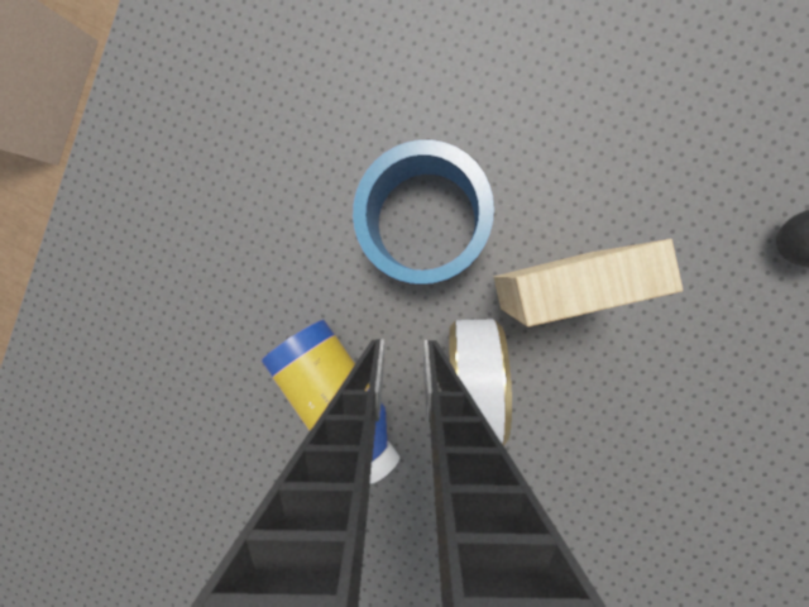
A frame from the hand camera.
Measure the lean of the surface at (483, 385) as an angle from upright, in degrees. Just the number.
76
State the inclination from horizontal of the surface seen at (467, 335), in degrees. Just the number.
59
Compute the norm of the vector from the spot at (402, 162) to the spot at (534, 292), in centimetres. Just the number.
13
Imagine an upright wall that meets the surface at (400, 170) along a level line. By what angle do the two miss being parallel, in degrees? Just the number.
0
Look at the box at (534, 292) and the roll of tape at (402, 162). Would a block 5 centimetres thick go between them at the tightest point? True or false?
False.
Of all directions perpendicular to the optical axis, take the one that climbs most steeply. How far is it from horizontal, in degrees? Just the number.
8
